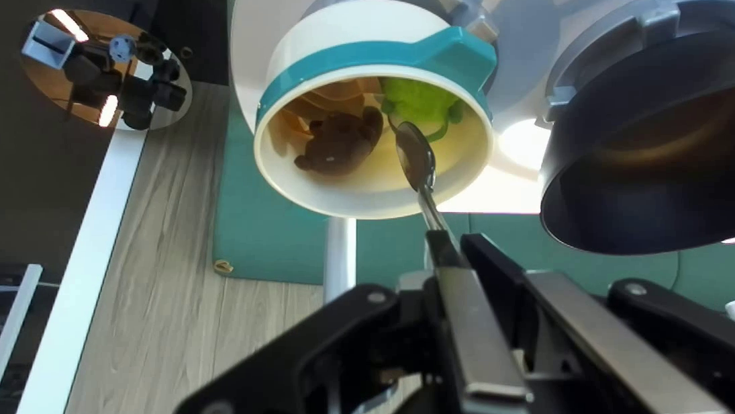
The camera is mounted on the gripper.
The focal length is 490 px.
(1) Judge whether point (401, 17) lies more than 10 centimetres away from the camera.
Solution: Yep.
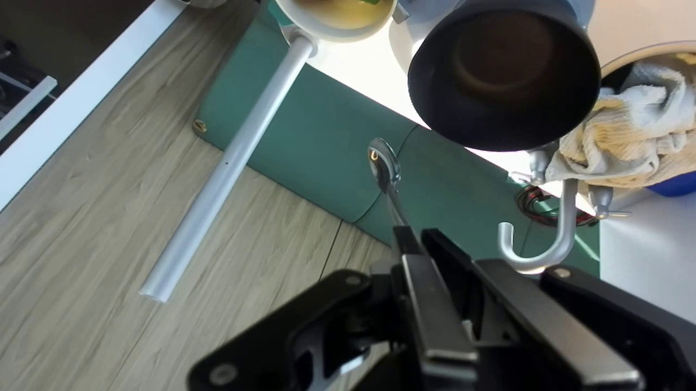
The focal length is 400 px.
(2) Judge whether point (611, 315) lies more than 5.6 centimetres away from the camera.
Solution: Yep.
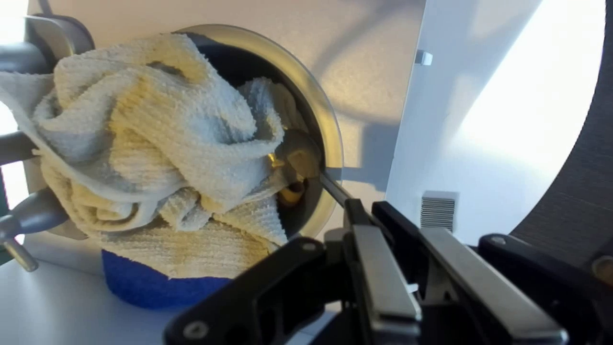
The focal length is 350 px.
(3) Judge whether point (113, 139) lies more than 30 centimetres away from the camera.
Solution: Nope.
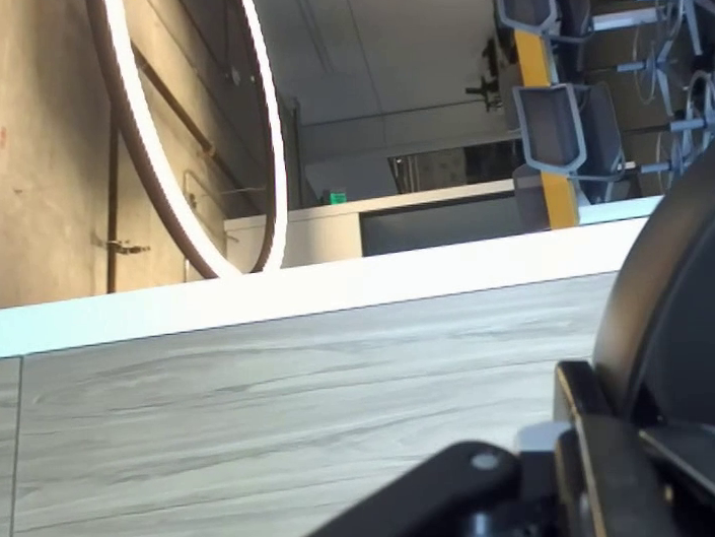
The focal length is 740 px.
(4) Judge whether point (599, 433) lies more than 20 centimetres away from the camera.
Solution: Nope.
